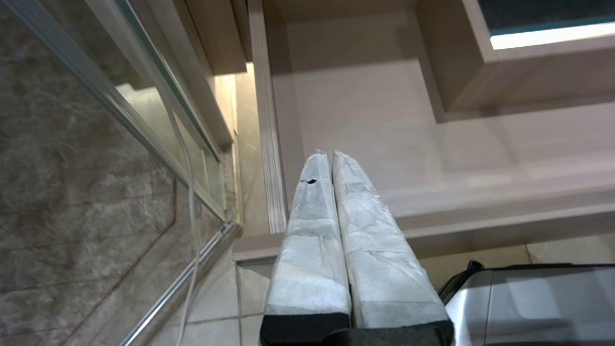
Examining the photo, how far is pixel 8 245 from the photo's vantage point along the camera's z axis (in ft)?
2.10

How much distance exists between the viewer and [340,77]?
0.53 metres

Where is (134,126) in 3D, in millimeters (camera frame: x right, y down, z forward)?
(-156, -42, 307)

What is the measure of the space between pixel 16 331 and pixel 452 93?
816 mm

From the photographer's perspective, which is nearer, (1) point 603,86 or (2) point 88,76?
(2) point 88,76

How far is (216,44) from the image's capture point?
0.53 metres

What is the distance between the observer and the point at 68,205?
672 millimetres

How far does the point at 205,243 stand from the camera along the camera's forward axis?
25.35 inches

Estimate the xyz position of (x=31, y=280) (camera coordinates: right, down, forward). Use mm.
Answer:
(-512, 199, 616)

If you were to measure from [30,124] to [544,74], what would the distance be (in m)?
0.96

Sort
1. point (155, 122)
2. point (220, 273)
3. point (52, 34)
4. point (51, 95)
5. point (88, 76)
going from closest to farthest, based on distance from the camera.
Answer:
point (52, 34), point (88, 76), point (155, 122), point (220, 273), point (51, 95)

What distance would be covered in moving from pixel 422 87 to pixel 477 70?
4.35 inches

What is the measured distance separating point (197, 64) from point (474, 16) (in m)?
0.36

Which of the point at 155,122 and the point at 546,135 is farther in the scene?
the point at 546,135

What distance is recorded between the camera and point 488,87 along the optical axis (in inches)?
18.15

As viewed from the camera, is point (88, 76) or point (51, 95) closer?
point (88, 76)

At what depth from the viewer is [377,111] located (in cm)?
51.0

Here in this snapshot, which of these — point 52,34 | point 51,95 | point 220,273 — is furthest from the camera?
point 51,95

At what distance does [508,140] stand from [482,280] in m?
0.20

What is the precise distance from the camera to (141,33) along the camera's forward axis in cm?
36.8

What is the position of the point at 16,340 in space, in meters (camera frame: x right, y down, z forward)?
(-0.510, 0.293, 0.579)

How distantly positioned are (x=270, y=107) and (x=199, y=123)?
0.24 m

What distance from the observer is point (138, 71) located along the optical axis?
1.160 ft
